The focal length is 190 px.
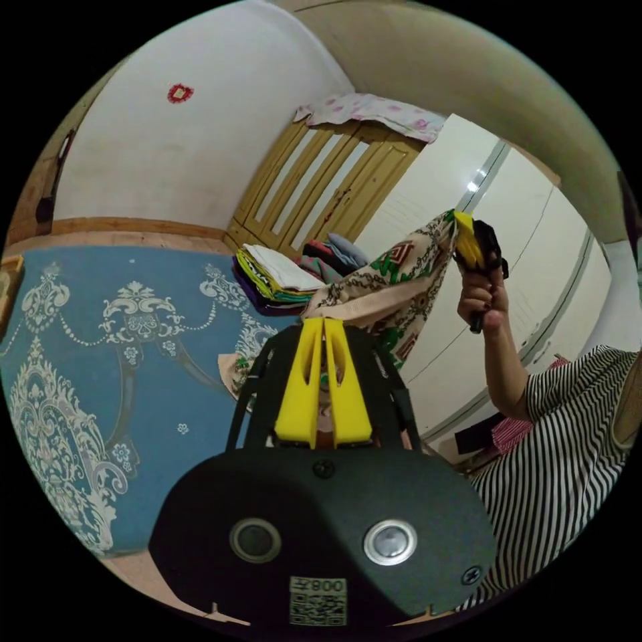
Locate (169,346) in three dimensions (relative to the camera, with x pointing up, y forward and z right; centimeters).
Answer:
(-5.6, 43.5, -44.6)

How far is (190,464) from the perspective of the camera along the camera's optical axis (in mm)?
267

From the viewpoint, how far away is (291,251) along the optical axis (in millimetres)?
1913

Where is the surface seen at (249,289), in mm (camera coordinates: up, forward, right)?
(172, 837, -347)

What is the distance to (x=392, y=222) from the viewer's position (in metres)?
1.289

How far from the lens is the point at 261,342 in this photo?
68.6cm

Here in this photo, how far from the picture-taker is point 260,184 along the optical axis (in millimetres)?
1916

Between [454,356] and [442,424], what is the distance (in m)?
0.684

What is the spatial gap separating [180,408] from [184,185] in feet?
7.741

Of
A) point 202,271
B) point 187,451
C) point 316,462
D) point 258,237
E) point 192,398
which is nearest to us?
point 316,462

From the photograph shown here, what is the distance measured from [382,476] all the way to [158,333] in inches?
25.32

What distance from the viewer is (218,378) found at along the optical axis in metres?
0.470

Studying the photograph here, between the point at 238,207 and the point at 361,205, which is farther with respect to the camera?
the point at 238,207

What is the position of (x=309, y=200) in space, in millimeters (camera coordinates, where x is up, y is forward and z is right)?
(1297, 1693, -147)

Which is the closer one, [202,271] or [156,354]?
[156,354]

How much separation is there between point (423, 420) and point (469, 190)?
1991 mm

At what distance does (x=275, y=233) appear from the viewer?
1989 mm

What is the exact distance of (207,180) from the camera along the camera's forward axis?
5.071ft

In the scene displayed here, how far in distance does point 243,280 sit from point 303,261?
487 mm

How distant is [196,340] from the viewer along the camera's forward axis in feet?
1.679

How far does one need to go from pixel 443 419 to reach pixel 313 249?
1820 mm

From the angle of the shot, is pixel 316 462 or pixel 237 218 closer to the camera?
pixel 316 462

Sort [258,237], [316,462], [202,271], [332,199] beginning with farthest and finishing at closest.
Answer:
[258,237] > [332,199] > [202,271] > [316,462]
